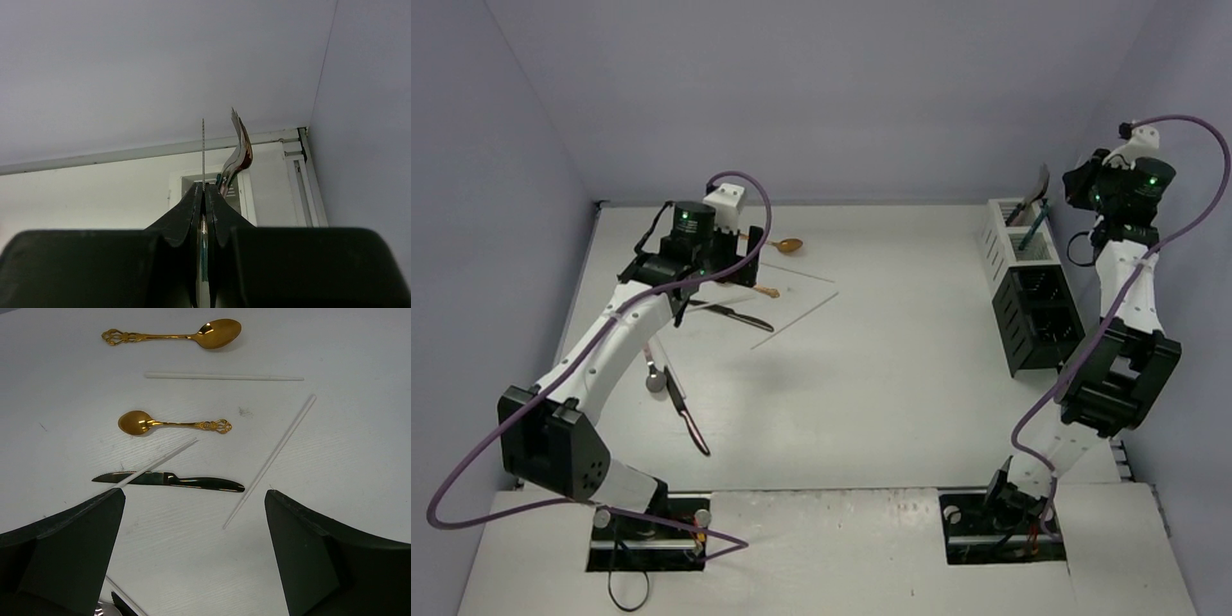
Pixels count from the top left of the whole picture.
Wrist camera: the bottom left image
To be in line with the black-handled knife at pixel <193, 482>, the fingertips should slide 0.3 in left.
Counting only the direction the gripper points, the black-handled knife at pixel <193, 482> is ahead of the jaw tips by 5.0 in.
